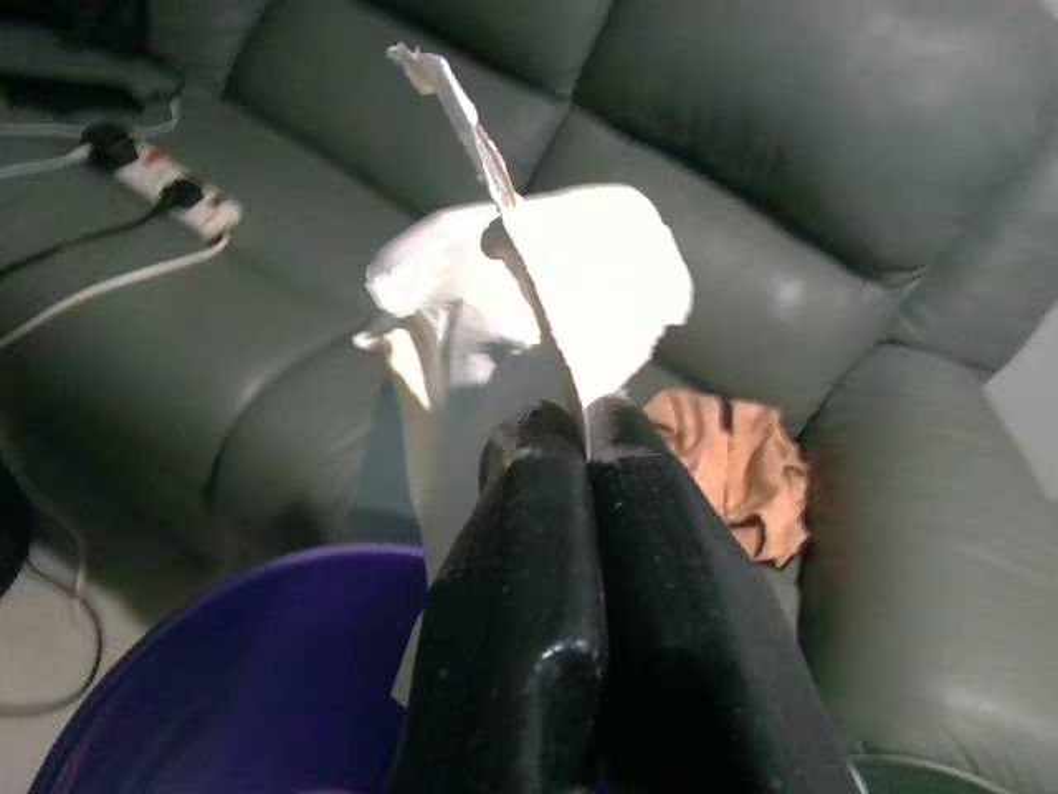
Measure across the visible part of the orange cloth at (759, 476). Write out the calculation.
True span ≈ 20.7 cm
Edge pixels: (696, 391), (807, 541)
Span in pixels = √((807 - 696)² + (541 - 391)²) = 187 px
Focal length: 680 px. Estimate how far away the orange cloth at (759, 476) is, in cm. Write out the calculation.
Distance from the camera = focal length × true span / span in pixels = 680 × 20.7 / 187 = 75.3 cm
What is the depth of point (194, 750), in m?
0.340
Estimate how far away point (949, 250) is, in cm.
84.1
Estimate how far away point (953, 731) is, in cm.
47.0
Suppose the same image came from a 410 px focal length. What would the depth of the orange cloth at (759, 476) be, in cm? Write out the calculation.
Distance from the camera = focal length × true span / span in pixels = 410 × 20.7 / 187 = 45.4 cm
